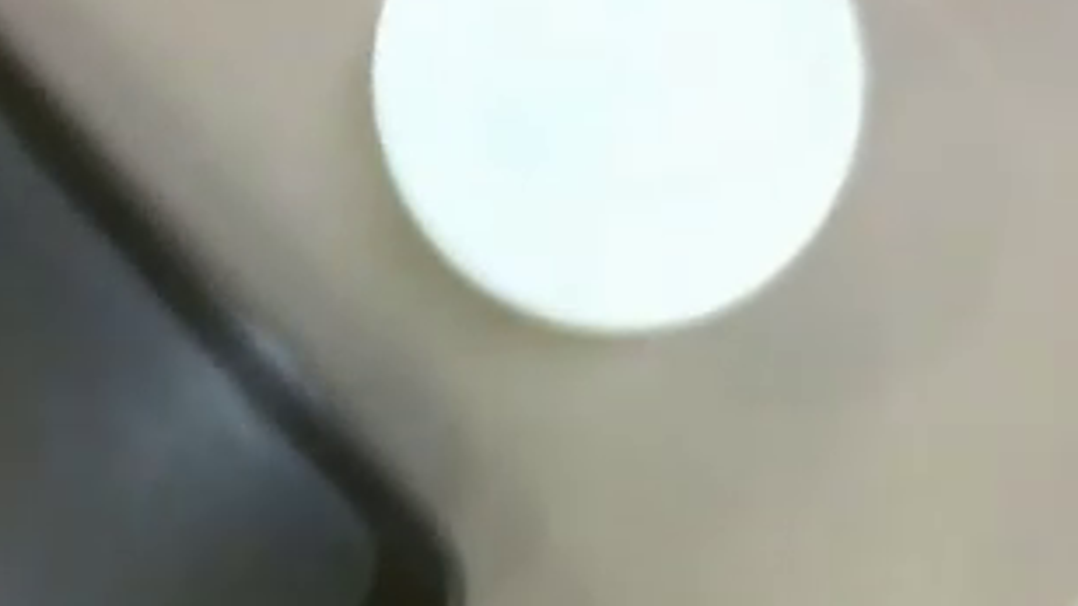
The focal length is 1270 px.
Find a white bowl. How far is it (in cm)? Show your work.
Position in the image: (624, 78)
Opposite edges: (372, 78), (866, 78)
Apparent size = 866 - 372 = 494 px
Physical size: about 11.5 cm
Distance from the camera = focal length * physical size / apparent size = 1270 * 11.5 / 494 = 29.6 cm
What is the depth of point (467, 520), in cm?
33.8
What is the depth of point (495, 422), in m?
0.336
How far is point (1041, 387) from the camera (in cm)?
33.1
